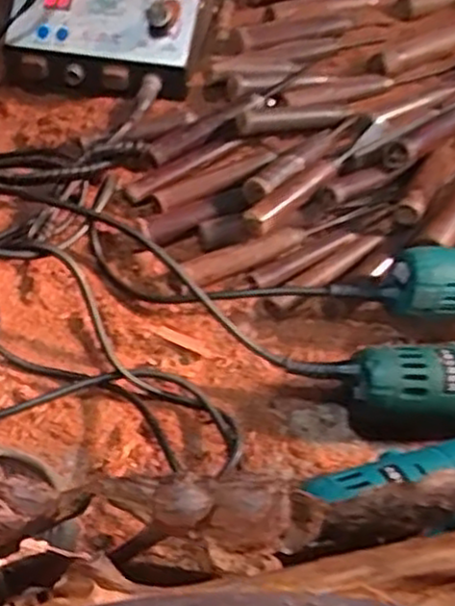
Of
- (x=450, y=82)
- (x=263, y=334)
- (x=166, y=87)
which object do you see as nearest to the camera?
(x=263, y=334)

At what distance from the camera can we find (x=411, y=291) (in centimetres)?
52.9

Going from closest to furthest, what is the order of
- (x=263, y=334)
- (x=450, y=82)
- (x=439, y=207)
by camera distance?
1. (x=263, y=334)
2. (x=439, y=207)
3. (x=450, y=82)

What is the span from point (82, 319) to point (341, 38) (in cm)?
43.4

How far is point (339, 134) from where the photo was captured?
2.290 ft

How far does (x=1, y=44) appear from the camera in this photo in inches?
27.53

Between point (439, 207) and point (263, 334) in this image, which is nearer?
point (263, 334)

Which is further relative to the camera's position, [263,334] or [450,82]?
[450,82]

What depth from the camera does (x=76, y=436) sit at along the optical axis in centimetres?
48.1

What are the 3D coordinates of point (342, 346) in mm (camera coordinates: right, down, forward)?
(84, 35, 566)

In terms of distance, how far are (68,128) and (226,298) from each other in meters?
0.247

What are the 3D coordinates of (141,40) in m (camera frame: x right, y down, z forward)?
(-0.083, -0.238, 0.690)

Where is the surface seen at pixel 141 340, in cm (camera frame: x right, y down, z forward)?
(-6.5, 2.8, 53.2)

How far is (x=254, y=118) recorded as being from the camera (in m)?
0.672

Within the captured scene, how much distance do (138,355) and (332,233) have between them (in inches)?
7.74

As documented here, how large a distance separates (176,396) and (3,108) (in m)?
0.375

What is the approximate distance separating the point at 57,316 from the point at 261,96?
11.09 inches

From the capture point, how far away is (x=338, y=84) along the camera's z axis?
0.749 m

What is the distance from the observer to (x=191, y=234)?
1.976 ft

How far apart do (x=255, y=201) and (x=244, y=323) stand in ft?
0.331

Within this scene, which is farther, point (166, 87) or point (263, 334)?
point (166, 87)

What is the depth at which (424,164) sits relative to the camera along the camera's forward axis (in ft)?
2.139

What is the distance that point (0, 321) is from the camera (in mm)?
538
